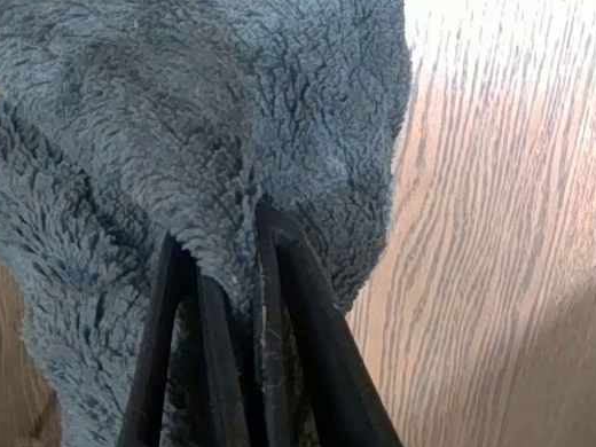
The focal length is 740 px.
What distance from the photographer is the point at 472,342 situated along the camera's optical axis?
1.795ft

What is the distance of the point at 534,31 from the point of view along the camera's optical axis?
47.6cm

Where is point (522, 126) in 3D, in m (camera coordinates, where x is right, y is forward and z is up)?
(0.136, 0.495, 0.059)

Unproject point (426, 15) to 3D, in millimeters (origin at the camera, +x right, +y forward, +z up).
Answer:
(73, 464, 122)

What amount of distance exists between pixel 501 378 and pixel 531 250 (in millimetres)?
100

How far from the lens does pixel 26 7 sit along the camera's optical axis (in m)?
0.141

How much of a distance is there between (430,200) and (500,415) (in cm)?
18.1

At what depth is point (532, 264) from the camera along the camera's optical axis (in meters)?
0.529

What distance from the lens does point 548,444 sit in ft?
1.909

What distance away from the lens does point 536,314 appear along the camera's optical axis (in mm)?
543

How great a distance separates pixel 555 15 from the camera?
475 millimetres

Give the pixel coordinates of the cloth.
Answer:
(182, 75)

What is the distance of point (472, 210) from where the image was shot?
51.2 cm
